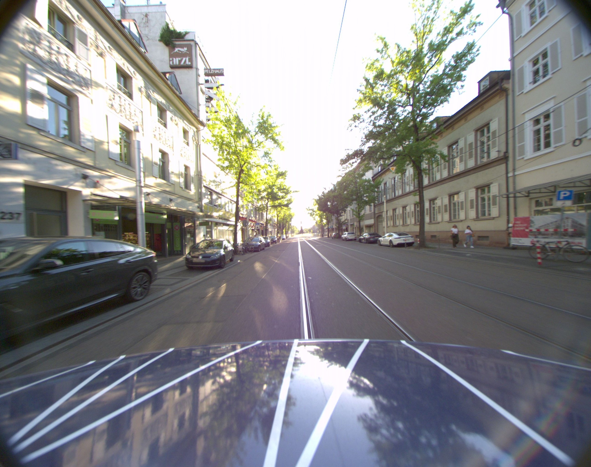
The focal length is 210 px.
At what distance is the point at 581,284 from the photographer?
6.14m

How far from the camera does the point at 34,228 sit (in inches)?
334

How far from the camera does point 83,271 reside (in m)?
4.10

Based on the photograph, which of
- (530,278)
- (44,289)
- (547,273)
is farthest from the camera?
(547,273)

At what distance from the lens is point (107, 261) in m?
4.94

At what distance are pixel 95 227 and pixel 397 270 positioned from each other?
13218 mm

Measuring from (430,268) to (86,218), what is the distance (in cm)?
1464

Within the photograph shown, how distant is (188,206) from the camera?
16890 millimetres

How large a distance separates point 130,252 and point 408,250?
17.5m

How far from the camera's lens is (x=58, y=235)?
8.52 m

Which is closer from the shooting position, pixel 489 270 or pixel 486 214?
pixel 489 270

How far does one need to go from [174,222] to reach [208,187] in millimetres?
4615

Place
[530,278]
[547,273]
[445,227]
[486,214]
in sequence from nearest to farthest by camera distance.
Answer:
[530,278], [547,273], [486,214], [445,227]

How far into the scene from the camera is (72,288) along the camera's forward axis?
383 centimetres

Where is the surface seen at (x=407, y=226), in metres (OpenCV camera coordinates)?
(14.23, -1.25, 26.58)

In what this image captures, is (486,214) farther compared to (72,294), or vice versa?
(486,214)

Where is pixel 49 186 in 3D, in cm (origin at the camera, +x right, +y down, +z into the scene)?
(-887, -176, 744)

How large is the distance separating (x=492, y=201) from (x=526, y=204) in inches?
89.8

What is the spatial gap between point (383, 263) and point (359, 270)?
2.74 meters

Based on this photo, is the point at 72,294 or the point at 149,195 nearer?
the point at 72,294

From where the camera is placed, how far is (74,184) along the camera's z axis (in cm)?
827

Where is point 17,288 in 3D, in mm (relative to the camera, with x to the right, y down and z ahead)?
(-4214, 797, 3135)

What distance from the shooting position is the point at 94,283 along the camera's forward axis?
4218mm
